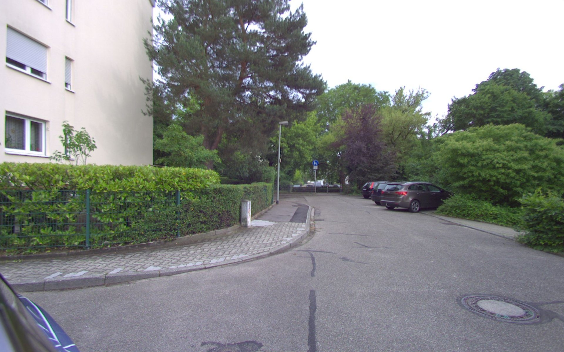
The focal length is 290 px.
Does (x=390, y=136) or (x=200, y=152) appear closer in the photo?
(x=200, y=152)

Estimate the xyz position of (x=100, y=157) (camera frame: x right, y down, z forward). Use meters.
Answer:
(-8.52, -0.79, 14.07)

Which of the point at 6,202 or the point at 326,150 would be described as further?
the point at 326,150

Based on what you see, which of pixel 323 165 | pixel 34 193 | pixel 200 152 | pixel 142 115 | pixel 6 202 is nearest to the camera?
pixel 34 193

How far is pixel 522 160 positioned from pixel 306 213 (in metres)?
9.34

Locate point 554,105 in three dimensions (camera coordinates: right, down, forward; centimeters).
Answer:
(2845, -694, 3015)

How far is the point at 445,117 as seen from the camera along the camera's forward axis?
3209 cm

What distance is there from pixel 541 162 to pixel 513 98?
21.6 m

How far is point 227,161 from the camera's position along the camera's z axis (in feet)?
65.6

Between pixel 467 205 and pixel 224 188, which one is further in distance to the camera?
pixel 467 205

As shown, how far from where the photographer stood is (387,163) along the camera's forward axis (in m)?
27.5

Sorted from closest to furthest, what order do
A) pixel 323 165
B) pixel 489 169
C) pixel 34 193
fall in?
1. pixel 34 193
2. pixel 489 169
3. pixel 323 165

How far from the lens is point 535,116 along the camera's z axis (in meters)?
25.9

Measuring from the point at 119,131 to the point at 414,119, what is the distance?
2681 cm

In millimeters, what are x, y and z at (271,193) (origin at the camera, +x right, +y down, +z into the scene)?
(-305, 901, 14625)

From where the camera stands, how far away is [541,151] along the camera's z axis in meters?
12.2

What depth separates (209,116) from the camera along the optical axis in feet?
47.6

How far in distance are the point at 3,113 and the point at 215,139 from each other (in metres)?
9.97

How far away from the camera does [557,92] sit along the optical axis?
30.9m

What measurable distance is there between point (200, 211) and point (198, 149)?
16.6ft

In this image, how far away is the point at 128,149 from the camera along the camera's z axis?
1642 cm

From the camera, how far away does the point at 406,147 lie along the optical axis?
3180cm

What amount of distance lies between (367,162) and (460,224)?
16.9m
